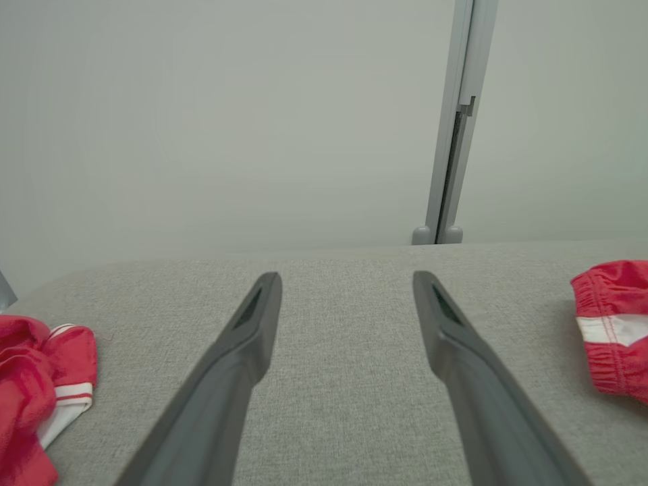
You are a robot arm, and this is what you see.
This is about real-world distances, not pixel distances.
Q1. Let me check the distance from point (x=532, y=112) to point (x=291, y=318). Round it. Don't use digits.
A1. Sixty-three centimetres

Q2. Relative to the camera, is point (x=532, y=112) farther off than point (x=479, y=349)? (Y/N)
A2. Y

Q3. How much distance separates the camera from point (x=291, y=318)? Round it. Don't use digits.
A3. Twenty-eight centimetres

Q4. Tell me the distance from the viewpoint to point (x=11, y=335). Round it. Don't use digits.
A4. Twenty-three centimetres

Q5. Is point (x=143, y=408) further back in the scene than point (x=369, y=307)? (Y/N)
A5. N

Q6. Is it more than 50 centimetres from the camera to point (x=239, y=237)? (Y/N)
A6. Y

